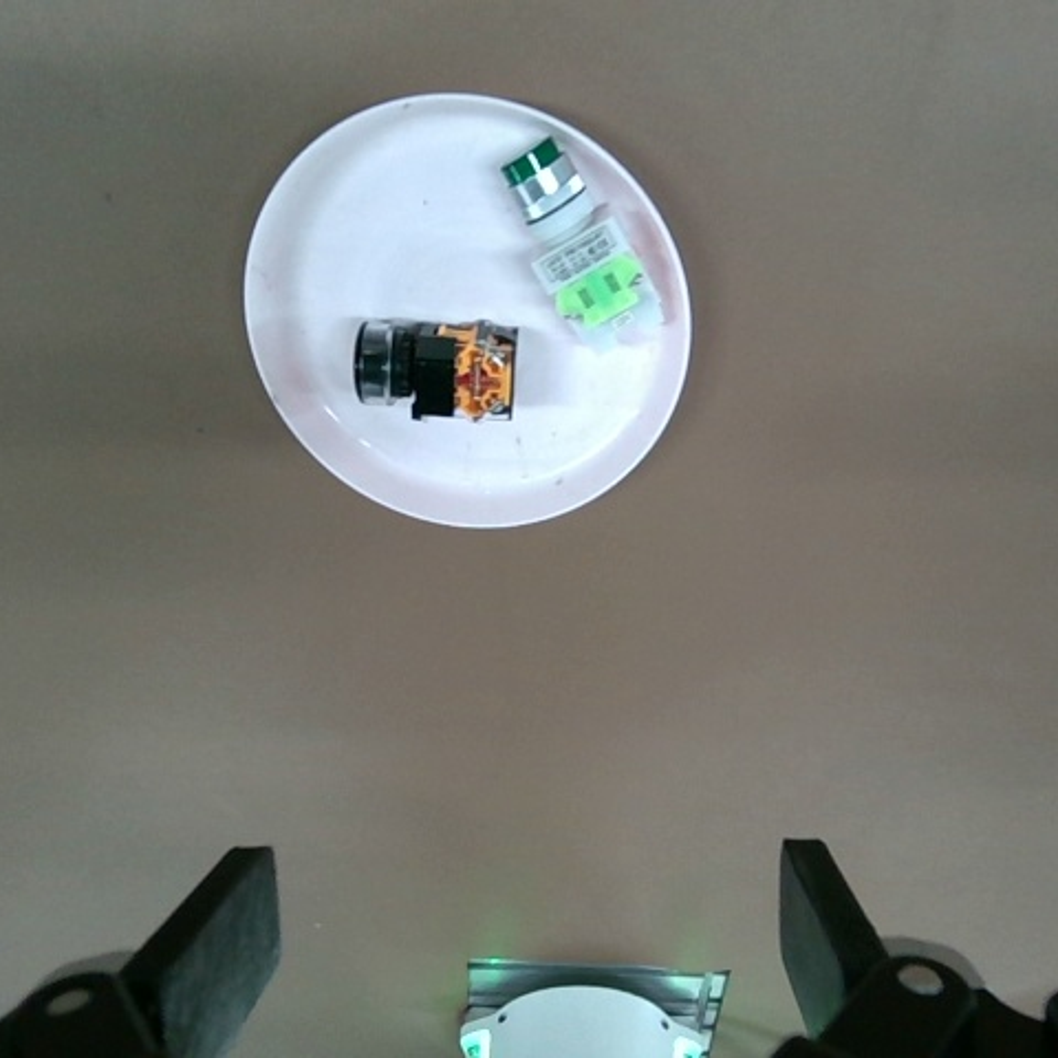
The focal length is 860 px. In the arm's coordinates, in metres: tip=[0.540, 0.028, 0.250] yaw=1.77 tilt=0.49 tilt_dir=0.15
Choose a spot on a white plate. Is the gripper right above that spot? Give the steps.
White plate: at (393, 221)
Where the gripper would land: (577, 362)
Gap right in the image ≈ -0.075 m
Gap up in the image ≈ 0.062 m
Image right, in the arm's axes = (cos(yaw), sin(yaw)) = (cos(1.77), sin(1.77)) = (-0.198, 0.980)
Image up, in the arm's axes = (-sin(yaw), cos(yaw)) = (-0.980, -0.198)
Move = gap right · image right + gap up · image up = -0.075 · (-0.198, 0.980) + 0.062 · (-0.980, -0.198) = (-0.046, -0.086) m
Target = tip + move = (0.540, 0.028) + (-0.046, -0.086) = (0.494, -0.058) m
Distance to move = √((-0.046)² + (-0.086)²) = 0.098 m
Lined up (within 0.02 m)? 0.098 ≥ 0.02, so no
